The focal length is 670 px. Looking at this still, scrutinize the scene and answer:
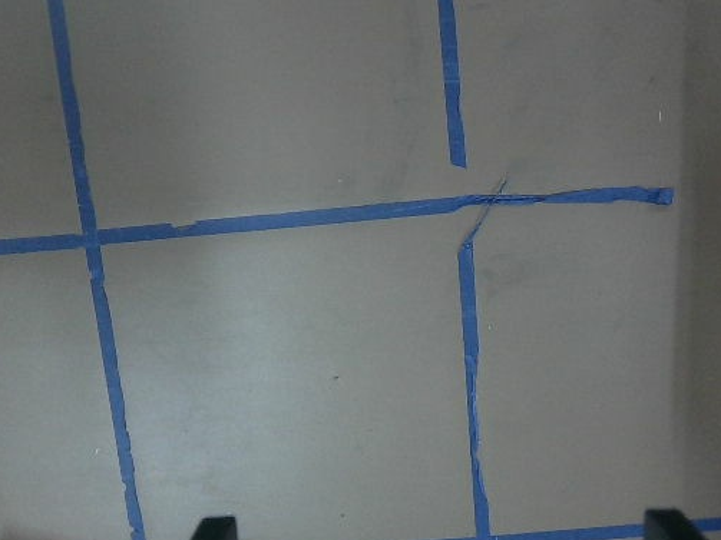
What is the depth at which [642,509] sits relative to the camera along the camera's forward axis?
446 mm

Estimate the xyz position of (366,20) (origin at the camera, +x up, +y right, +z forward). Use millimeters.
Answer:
(153, 4, 414)

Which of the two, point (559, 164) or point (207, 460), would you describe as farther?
point (207, 460)

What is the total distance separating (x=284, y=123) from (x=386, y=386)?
18.3 centimetres

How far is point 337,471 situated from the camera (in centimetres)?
45.5

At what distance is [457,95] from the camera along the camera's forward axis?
41.7cm

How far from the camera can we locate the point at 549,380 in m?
0.44

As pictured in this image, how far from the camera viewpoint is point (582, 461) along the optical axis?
444mm

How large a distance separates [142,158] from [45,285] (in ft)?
0.36

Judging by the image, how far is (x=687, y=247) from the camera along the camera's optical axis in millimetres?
421

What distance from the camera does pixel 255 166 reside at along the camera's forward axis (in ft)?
1.41

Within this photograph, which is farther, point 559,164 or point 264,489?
point 264,489

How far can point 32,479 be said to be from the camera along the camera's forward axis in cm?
46.8

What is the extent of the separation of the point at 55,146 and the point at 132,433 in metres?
0.20

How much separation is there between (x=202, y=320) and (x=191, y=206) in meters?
0.07

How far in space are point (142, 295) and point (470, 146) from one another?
0.771ft

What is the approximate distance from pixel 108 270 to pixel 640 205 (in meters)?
0.35

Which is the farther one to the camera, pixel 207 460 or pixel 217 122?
pixel 207 460

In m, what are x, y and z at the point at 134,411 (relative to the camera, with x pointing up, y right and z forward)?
(-0.097, -0.154, 0.457)

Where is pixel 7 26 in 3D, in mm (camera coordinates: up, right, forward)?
(152, -220, 427)

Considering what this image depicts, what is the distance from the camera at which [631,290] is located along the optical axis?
427mm
